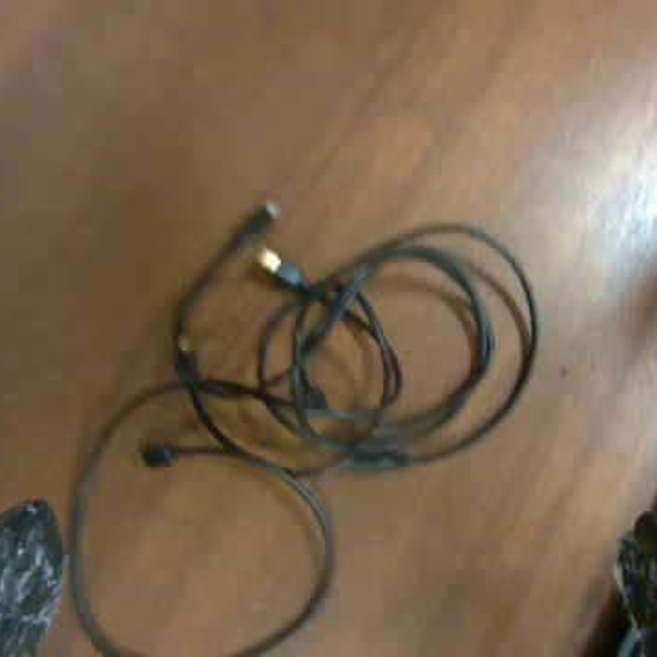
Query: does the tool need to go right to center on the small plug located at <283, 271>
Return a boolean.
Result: false
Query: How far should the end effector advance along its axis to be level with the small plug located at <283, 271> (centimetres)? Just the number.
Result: 33.7
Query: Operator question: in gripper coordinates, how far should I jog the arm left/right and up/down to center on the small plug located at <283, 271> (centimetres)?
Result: 5.2 left, 8.0 down
